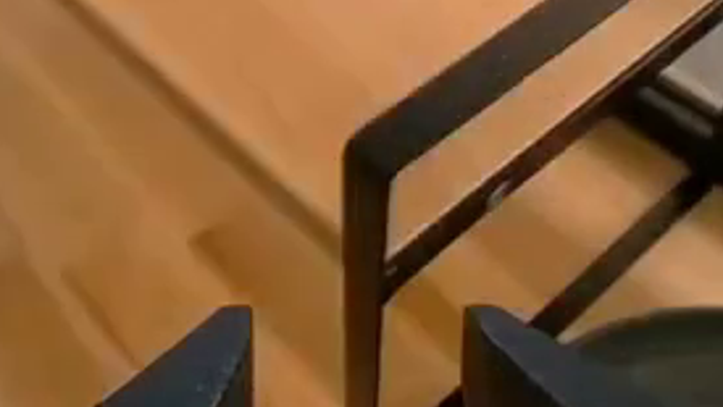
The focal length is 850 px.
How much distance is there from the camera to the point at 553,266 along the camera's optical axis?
34.7 centimetres

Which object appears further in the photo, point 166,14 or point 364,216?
point 166,14

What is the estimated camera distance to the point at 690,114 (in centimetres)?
38.3

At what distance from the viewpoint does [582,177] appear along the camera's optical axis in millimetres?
373

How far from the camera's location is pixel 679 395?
308mm

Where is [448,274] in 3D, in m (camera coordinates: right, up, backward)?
(0.033, -0.028, -0.342)

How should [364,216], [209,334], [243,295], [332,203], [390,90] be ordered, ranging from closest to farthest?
[209,334]
[364,216]
[332,203]
[390,90]
[243,295]

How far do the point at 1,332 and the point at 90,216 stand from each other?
6.1 centimetres

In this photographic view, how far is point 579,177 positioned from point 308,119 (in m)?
0.210

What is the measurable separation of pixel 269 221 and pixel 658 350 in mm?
156

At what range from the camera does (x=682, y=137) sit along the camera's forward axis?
38.0cm

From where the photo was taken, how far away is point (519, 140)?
0.177 m

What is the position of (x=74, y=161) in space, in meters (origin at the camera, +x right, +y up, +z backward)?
(-0.128, 0.019, -0.370)

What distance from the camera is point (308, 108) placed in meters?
0.193

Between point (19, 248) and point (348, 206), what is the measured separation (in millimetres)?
236

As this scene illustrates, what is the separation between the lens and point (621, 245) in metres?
0.352

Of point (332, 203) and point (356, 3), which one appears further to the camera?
point (356, 3)

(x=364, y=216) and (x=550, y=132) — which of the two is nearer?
(x=364, y=216)

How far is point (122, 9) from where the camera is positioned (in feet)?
0.698

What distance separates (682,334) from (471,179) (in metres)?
0.171

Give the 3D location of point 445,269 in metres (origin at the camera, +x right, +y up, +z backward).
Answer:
(0.033, -0.026, -0.343)

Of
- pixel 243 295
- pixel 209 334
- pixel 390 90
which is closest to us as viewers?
pixel 209 334

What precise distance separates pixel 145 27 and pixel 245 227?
0.155m
